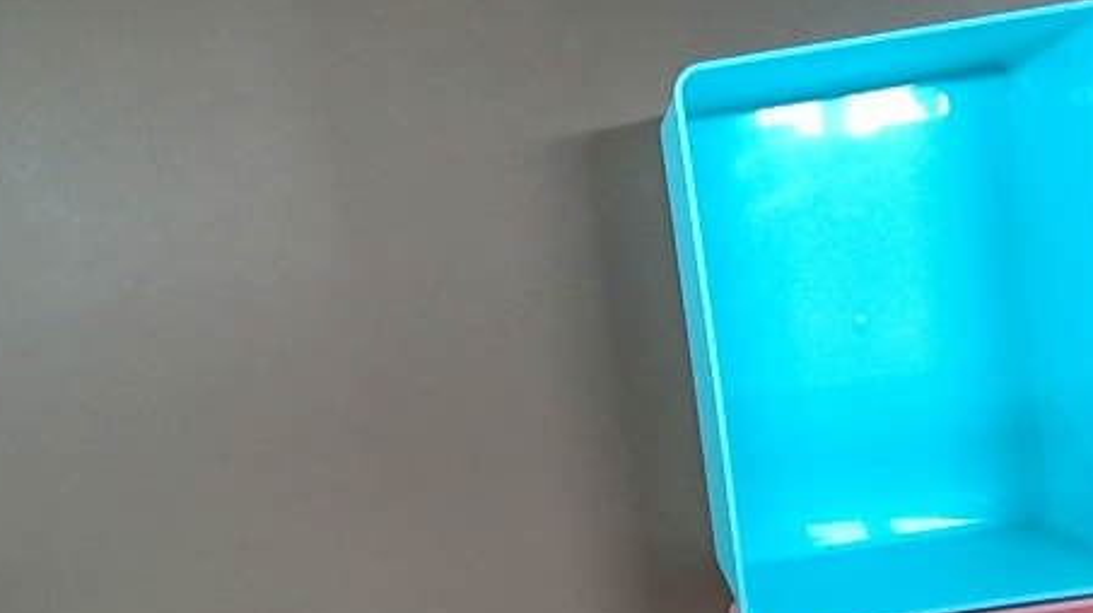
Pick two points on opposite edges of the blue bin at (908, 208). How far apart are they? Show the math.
Physical span ≈ 33.1 cm
Edges: (891, 34), (965, 608)
Apparent span = √((965 - 891)² + (608 - 34)²) = 579 px
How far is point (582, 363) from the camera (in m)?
0.621
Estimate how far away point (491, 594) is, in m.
0.639
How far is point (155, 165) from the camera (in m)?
0.613
